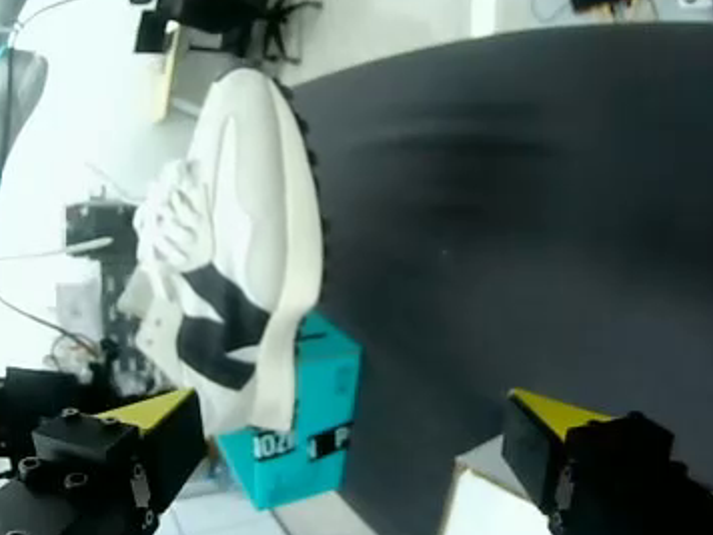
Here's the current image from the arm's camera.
(1) Between pixel (275, 3) and pixel (615, 407), what's closest to the camera? Format: JSON
Solution: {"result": "pixel (615, 407)"}
(2) Depth of pixel (143, 13) minus depth of pixel (335, 209), in centimeters? Roughly is fine. Format: JSON
Solution: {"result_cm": 168}
(3) Who's closer to the camera, pixel (387, 173) or pixel (701, 235)? Format: JSON
Solution: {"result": "pixel (701, 235)"}
(4) How far does the camera sit from pixel (369, 155), in centimeters? Roughly is fine. Format: JSON
Solution: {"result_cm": 57}
